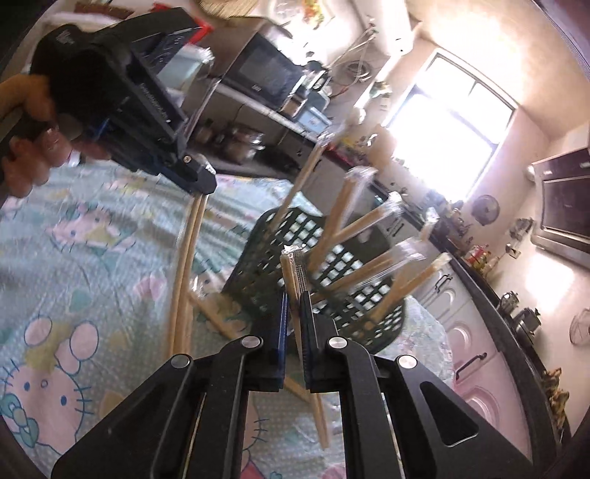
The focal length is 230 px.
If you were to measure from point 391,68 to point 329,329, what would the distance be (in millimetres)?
2589

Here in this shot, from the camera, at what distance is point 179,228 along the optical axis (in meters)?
0.299

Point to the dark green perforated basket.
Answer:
(275, 265)

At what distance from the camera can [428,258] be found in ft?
4.794

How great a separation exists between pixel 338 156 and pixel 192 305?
169.5 cm

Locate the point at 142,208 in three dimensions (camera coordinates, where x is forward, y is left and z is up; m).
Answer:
(0.281, 0.224, 0.050)

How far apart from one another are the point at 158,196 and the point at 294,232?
0.241 metres

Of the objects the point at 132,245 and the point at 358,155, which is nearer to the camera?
the point at 132,245

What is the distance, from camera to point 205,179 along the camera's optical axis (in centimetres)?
16.2

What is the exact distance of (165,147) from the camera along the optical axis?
0.118 metres

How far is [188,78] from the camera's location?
2.027 feet

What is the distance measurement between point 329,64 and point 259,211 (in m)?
1.784

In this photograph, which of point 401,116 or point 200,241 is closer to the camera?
point 200,241

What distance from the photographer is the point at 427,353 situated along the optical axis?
39.4 cm

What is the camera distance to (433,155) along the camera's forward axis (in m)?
1.833

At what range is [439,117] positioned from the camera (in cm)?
172.7

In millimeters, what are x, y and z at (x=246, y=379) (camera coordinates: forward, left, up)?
(64, 15, -45)

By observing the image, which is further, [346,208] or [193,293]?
[193,293]
